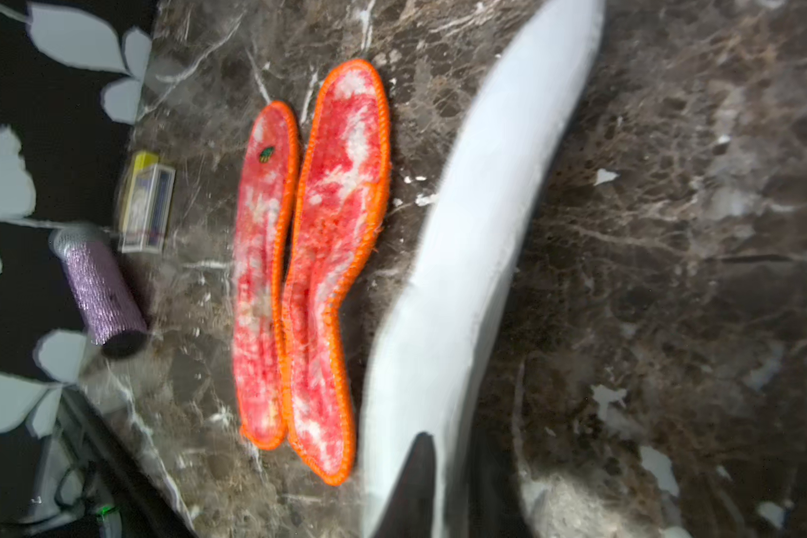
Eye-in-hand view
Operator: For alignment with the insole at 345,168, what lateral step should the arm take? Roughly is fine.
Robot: left 0.07m
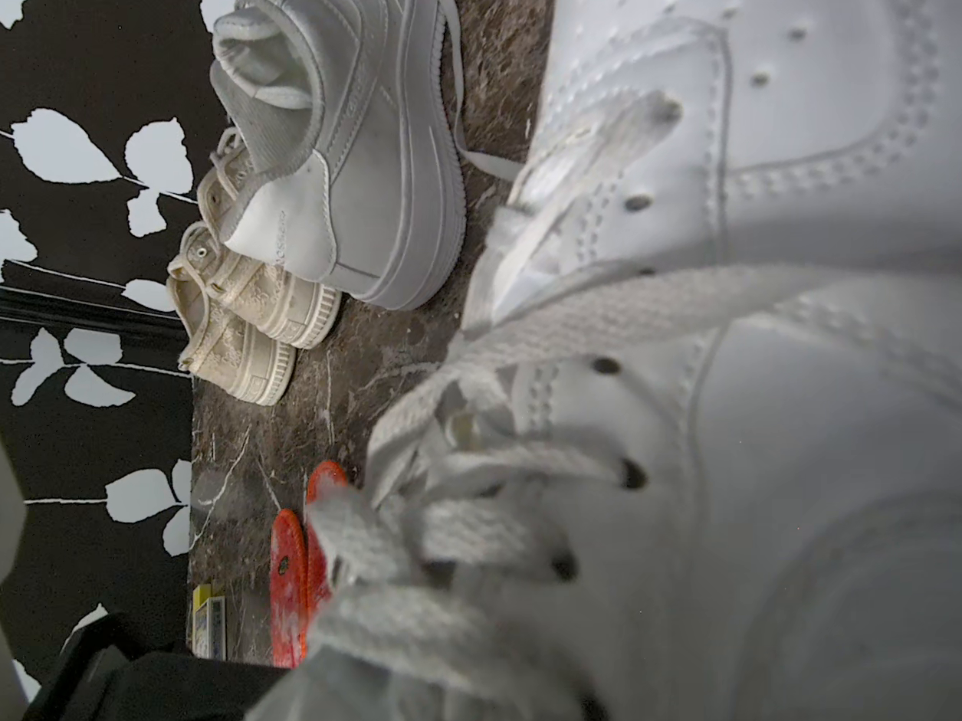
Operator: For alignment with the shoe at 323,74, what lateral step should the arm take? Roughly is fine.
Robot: left 0.05m
